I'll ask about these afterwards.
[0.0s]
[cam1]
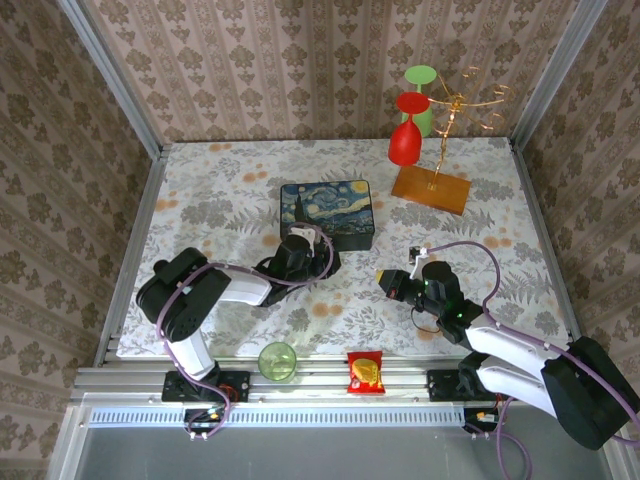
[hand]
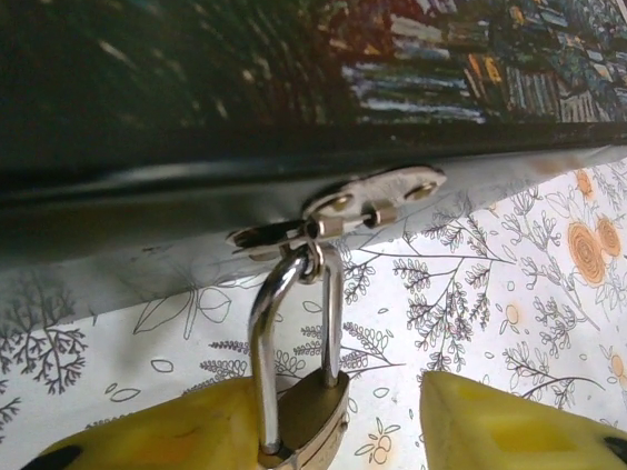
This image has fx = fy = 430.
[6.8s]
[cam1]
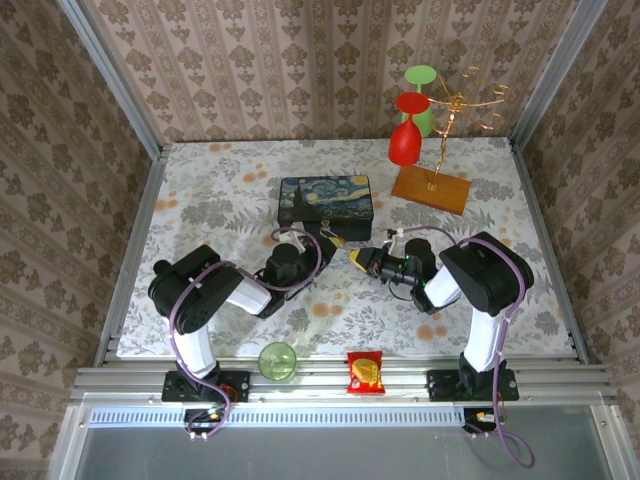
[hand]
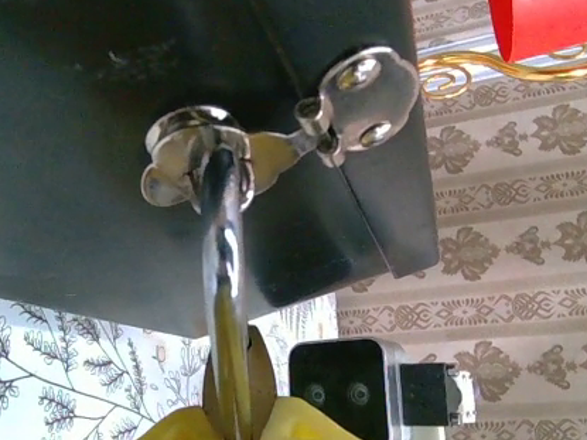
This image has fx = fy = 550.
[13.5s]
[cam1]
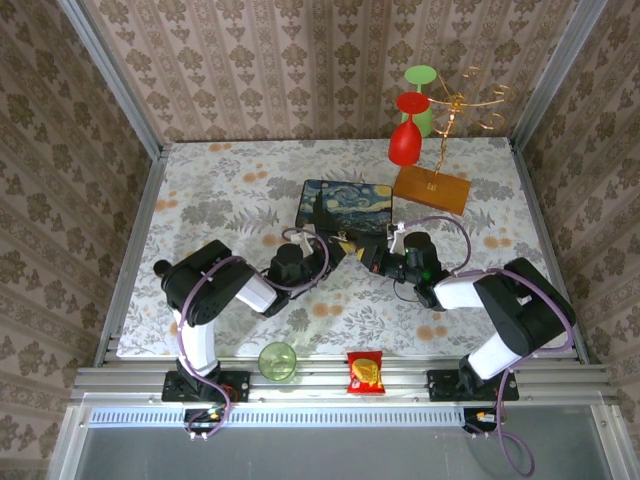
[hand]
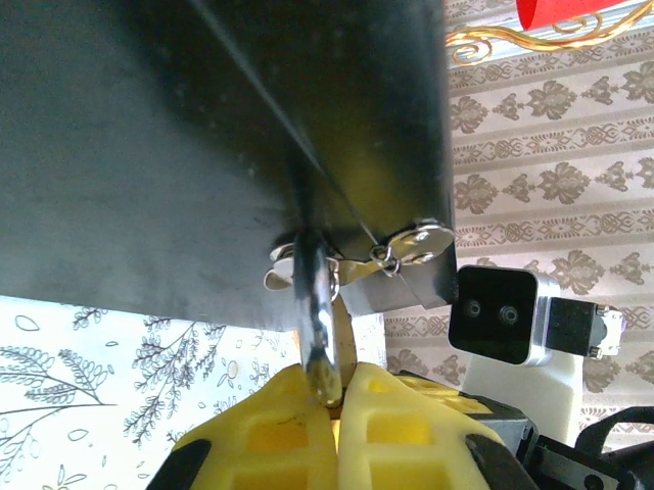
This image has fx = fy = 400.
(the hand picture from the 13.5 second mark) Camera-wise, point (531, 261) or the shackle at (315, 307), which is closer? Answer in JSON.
{"estimate": "shackle at (315, 307)"}
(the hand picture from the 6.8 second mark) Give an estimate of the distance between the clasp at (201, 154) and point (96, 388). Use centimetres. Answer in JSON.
{"estimate_cm": 14.6}
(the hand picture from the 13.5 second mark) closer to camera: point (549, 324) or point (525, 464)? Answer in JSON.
{"estimate": "point (525, 464)"}
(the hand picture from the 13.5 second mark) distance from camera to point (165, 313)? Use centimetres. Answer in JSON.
{"estimate_cm": 13.9}
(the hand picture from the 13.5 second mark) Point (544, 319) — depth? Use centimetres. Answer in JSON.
{"estimate_cm": 17.2}
